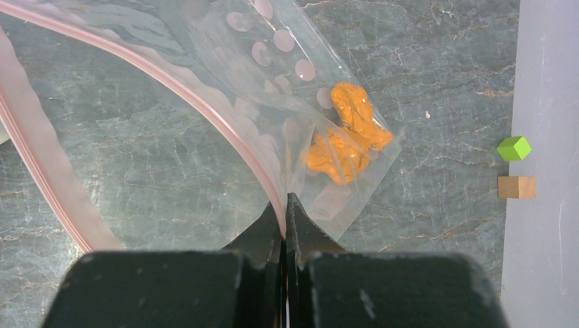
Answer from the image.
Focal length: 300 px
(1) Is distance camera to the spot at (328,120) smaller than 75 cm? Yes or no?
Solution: yes
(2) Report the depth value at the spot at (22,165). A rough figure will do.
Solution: around 26 cm
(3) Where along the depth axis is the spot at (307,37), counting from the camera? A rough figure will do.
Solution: around 34 cm
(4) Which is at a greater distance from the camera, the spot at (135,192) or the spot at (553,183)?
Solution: the spot at (553,183)
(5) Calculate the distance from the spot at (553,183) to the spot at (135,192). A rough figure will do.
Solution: around 52 cm
